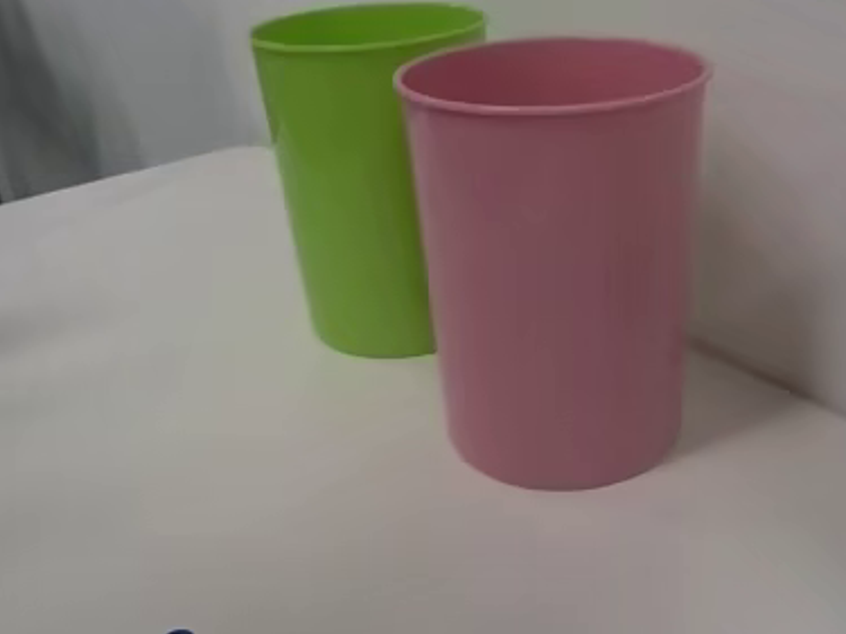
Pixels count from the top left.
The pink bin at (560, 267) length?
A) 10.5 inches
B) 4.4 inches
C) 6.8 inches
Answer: A
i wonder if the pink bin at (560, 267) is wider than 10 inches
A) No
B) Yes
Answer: A
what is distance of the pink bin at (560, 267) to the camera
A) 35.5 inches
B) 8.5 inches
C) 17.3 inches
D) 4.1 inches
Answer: C
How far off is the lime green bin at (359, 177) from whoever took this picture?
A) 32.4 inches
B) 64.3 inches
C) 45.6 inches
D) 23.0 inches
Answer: D
